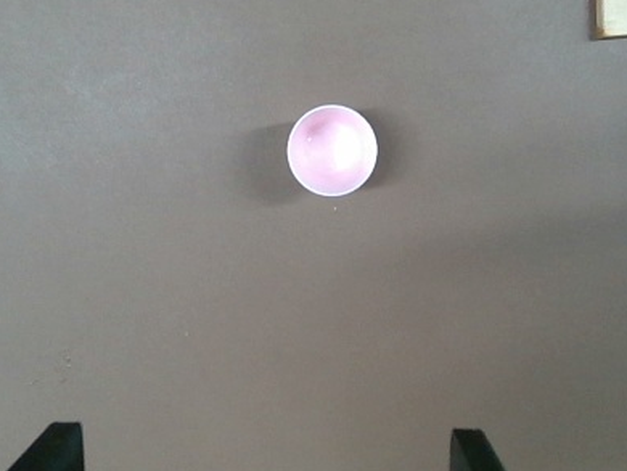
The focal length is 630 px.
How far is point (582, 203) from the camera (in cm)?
62.7
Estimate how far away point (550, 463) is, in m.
0.676
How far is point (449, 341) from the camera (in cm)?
65.0
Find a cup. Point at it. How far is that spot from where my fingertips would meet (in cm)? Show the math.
Where the fingertips would meet: at (268, 462), depth ≈ 16.4 cm
Cup: at (331, 150), depth ≈ 58.2 cm
Forward = object depth − fingertip depth = 58.2 − 16.4 = 41.8 cm
Right of the fingertips ≈ 3.3 cm
Down from the fingertips ≈ -13.4 cm
Straight-line distance = √(forward² + right² + down²) = √(41.8² + 3.3² + (-13.4)²) = 44.0 cm
